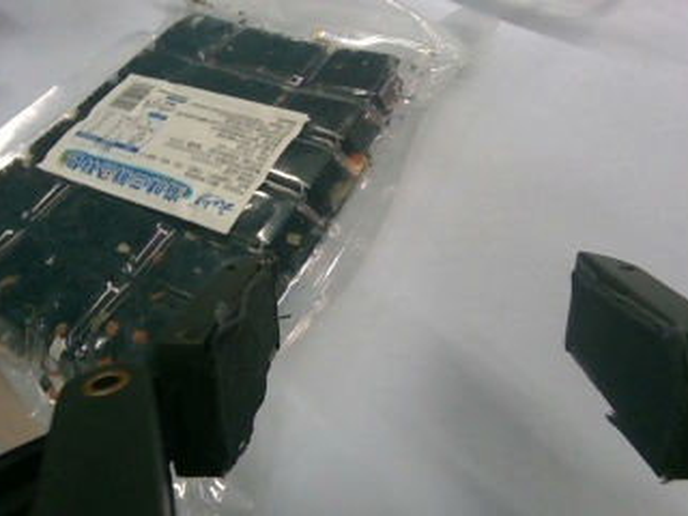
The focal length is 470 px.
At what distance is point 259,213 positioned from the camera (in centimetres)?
16.5

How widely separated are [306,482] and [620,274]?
0.353 ft

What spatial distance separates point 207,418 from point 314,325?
97 mm

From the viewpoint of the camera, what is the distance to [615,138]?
18.3 cm

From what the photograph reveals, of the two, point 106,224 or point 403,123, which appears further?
point 403,123

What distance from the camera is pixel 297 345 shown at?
0.539 feet

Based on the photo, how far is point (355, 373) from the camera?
0.511ft

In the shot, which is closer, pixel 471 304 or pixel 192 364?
pixel 192 364

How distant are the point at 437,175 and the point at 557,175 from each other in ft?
0.157

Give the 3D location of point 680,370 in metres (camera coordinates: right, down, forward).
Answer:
(0.048, 0.016, 0.063)

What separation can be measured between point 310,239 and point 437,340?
2.30 inches

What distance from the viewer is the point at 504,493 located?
0.427ft

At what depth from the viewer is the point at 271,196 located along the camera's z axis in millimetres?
169

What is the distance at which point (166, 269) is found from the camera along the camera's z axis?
159mm

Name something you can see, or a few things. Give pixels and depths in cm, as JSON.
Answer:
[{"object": "matt white paper label", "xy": [170, 153], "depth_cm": 18.9}]

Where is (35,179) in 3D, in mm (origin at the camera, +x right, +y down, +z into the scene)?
(-122, -31, 195)

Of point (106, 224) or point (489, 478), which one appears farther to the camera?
point (106, 224)

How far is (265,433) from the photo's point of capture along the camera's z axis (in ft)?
0.497
